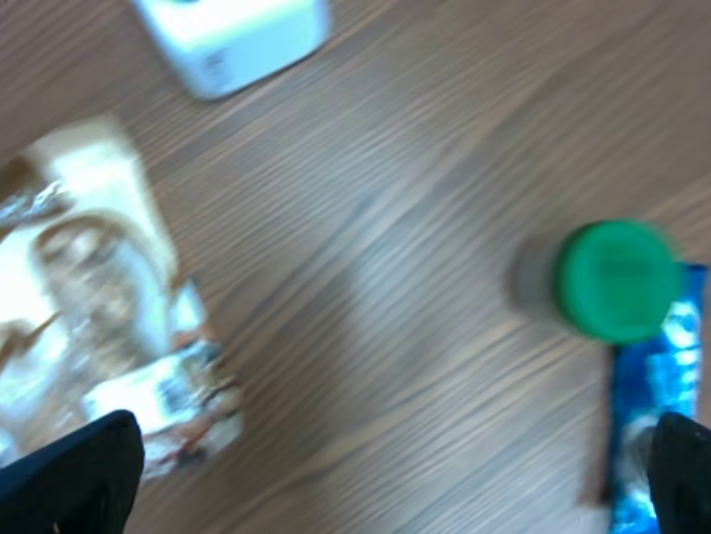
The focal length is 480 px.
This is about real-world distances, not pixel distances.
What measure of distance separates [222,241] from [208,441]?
123mm

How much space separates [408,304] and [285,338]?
8.3 cm

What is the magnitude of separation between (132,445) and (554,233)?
11.99 inches

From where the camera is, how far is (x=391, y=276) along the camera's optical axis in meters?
0.32

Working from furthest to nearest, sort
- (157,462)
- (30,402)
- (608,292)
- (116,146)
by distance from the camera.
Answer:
(116,146)
(30,402)
(608,292)
(157,462)

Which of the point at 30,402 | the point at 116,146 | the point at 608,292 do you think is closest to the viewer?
the point at 608,292

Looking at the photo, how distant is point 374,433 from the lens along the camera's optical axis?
1.039 ft

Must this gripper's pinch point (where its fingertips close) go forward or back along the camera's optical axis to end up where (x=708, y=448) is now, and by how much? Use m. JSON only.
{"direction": "back", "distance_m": 0.028}

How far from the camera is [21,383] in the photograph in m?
0.27

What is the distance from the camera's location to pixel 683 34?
0.33 metres

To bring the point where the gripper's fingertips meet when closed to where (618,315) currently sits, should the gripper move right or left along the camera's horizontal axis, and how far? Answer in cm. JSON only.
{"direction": "right", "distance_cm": 13.0}

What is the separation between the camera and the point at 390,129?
0.32m

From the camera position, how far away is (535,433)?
320 millimetres

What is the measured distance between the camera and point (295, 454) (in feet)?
1.03

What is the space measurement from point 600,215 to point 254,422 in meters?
0.27

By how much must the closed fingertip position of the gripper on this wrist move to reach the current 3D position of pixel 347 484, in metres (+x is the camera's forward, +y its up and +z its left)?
(0.220, -0.108, 0.011)

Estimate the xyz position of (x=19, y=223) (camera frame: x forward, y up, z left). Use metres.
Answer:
(0.282, 0.025, 0.188)

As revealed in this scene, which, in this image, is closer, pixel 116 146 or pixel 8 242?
pixel 8 242

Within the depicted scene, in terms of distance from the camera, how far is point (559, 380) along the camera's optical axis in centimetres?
32.2

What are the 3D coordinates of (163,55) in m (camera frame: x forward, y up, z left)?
(0.320, 0.137, 0.124)

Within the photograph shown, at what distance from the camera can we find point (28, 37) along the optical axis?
0.32 m

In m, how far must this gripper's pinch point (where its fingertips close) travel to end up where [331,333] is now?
0.22

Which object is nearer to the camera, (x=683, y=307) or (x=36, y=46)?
(x=683, y=307)

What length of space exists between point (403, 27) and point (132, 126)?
7.49 inches

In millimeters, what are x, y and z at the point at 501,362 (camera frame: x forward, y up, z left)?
(321, -65, -99)
